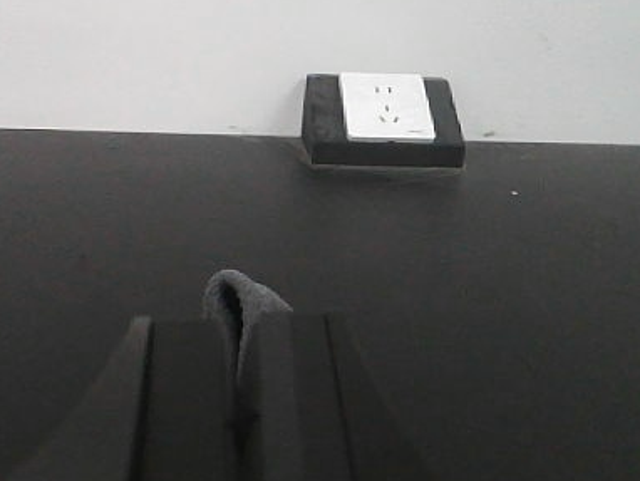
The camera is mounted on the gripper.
farther from camera: the point at (486, 185) than the point at (2, 196)?
A) Yes B) No
Answer: A) Yes
What's the difference between how far the point at (453, 47) is and how far the point at (506, 453) is from the camera?
A) 649 millimeters B) 419 millimeters
Answer: B) 419 millimeters
From this vantage point, how far off is the point at (210, 377)?
A) 69 millimeters B) 156 millimeters C) 46 millimeters D) 103 millimeters
Answer: D) 103 millimeters
How far is the point at (44, 461) from where the picture was taken?
A) 85 millimeters B) 44 millimeters C) 163 millimeters
Answer: A) 85 millimeters
